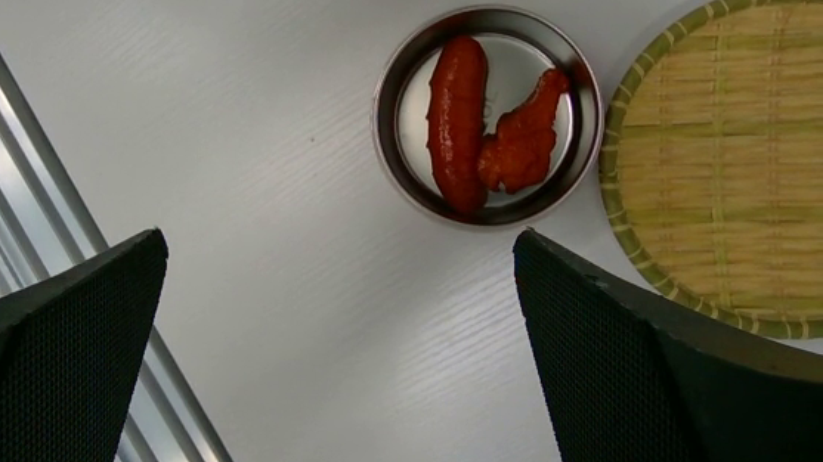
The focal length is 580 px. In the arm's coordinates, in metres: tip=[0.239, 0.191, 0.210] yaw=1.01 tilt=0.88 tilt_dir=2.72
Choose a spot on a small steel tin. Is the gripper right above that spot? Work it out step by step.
Small steel tin: at (522, 45)
Spot straight below the gripper: (397, 198)
Offset right in the picture ~ 0.070 m
Offset up in the picture ~ 0.086 m
Picture right, in the arm's axes = (cos(yaw), sin(yaw)) = (cos(1.01), sin(1.01)) = (0.532, 0.847)
Picture up, in the arm's axes = (-sin(yaw), cos(yaw)) = (-0.847, 0.532)
Move = offset right * picture right + offset up * picture up = 0.070 * (0.532, 0.847) + 0.086 * (-0.847, 0.532) = (-0.036, 0.105) m
Target = tip + move = (0.239, 0.191) + (-0.036, 0.105) = (0.203, 0.296) m
Distance to move = sqrt((-0.036)**2 + 0.105**2) = 0.111 m
Lined up (within 0.02 m)? 0.111 >= 0.02, so no
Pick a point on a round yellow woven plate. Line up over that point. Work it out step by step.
Round yellow woven plate: at (712, 143)
Spot straight below the gripper: (397, 198)
Offset right in the picture ~ 0.168 m
Offset up in the picture ~ 0.031 m
Picture right, in the arm's axes = (cos(yaw), sin(yaw)) = (cos(1.01), sin(1.01)) = (0.532, 0.847)
Picture up, in the arm's axes = (-sin(yaw), cos(yaw)) = (-0.847, 0.532)
Move = offset right * picture right + offset up * picture up = 0.168 * (0.532, 0.847) + 0.031 * (-0.847, 0.532) = (0.063, 0.159) m
Target = tip + move = (0.239, 0.191) + (0.063, 0.159) = (0.302, 0.350) m
Distance to move = sqrt(0.063**2 + 0.159**2) = 0.171 m
Already lined up (within 0.02 m)? 0.171 >= 0.02, so no
